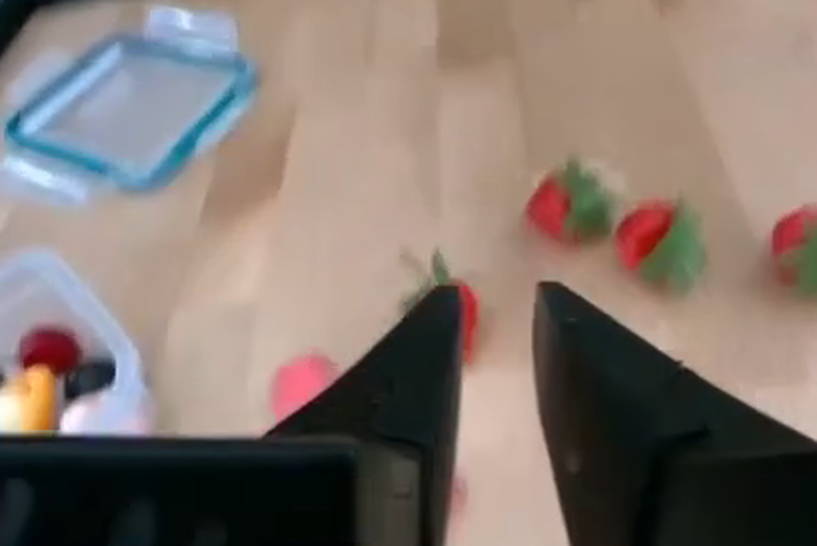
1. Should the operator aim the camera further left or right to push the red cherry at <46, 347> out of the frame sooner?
right
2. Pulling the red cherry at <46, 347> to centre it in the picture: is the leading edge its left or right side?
right
